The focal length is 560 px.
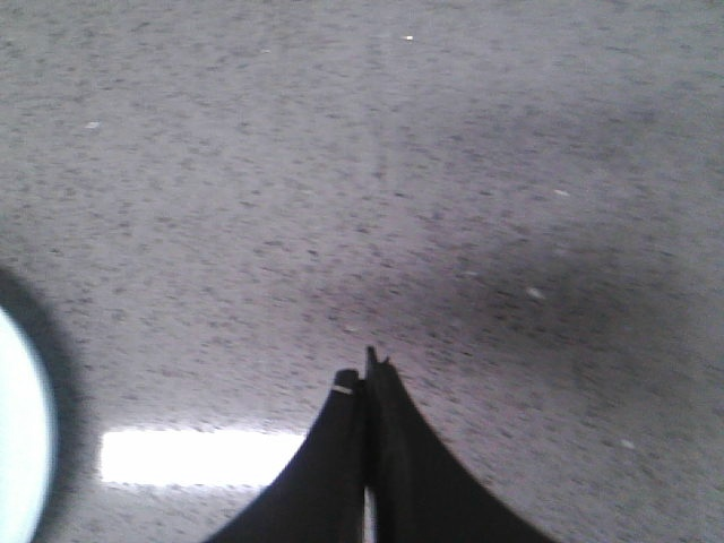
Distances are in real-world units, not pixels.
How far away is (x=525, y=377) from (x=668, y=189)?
11.0cm

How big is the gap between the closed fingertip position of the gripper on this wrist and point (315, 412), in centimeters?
15.1

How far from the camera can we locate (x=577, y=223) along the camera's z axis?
10.34 inches

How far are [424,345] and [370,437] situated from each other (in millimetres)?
172

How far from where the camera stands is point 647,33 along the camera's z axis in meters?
0.271

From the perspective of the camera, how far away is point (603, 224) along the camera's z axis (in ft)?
0.859

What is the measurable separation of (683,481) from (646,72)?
0.617 ft

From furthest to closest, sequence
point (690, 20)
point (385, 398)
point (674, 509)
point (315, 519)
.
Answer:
1. point (690, 20)
2. point (674, 509)
3. point (385, 398)
4. point (315, 519)

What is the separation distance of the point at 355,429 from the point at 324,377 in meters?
0.176

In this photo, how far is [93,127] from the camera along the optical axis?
28.3 centimetres

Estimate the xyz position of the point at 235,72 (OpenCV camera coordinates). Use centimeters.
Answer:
(-6.2, -9.3, 28.2)

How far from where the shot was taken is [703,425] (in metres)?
0.249

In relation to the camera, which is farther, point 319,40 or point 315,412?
point 319,40

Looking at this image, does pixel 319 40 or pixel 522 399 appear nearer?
pixel 522 399

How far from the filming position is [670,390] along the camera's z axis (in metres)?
0.251

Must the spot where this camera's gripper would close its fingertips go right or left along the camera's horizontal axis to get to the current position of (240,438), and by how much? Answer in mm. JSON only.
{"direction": "left", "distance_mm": 58}

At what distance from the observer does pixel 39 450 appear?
0.250 metres

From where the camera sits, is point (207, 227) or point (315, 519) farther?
point (207, 227)

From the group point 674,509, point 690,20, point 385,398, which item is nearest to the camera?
point 385,398

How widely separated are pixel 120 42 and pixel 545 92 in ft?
0.705

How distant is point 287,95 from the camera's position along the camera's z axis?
0.279m

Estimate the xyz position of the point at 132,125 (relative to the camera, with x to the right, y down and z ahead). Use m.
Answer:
(-0.113, -0.067, 0.282)

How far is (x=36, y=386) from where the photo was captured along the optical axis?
249mm

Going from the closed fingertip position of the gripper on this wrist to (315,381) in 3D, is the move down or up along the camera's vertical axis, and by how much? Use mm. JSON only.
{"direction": "down", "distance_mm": 26}

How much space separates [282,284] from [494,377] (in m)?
0.108

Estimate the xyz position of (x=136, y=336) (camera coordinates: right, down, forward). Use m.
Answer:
(-0.107, 0.038, 0.269)

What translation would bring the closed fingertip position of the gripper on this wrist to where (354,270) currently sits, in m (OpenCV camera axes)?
(-0.005, -0.026, 0.150)
